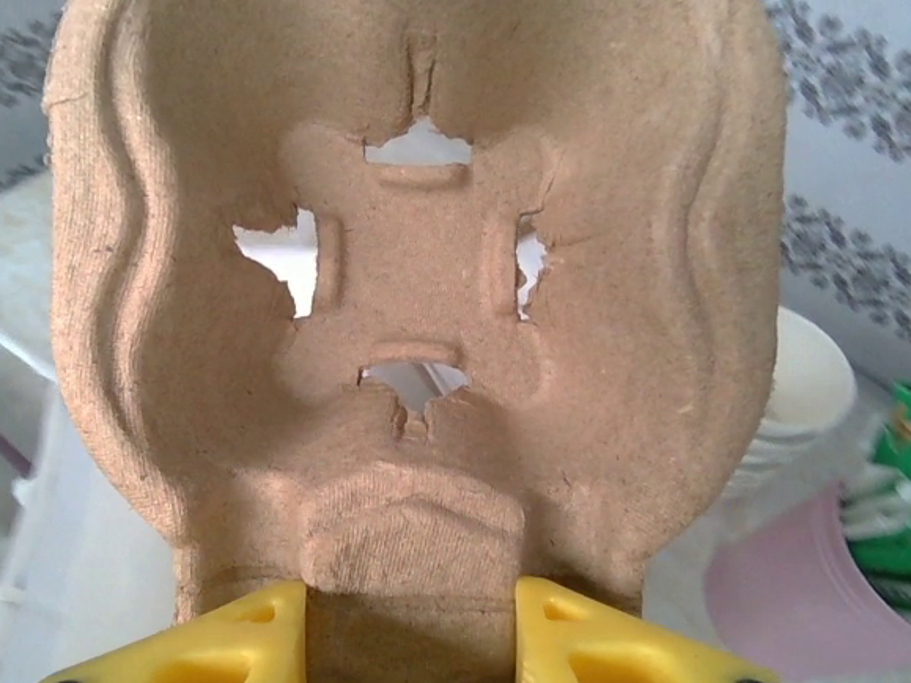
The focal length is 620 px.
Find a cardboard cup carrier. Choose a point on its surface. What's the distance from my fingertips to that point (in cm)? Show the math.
Where the fingertips would meet: pixel (412, 613), depth ≈ 9.3 cm
Cardboard cup carrier: pixel (408, 273), depth ≈ 12.5 cm
Ahead = object depth − fingertip depth = 12.5 − 9.3 = 3.2 cm
Right of the fingertips ≈ -0.1 cm
Down from the fingertips ≈ -5.7 cm
Straight-line distance = √(ahead² + right² + down²) = √(3.2² + (-0.1)² + (-5.7)²) = 6.5 cm
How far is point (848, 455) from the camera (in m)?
0.539
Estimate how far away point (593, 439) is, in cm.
10.0
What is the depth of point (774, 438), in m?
0.334
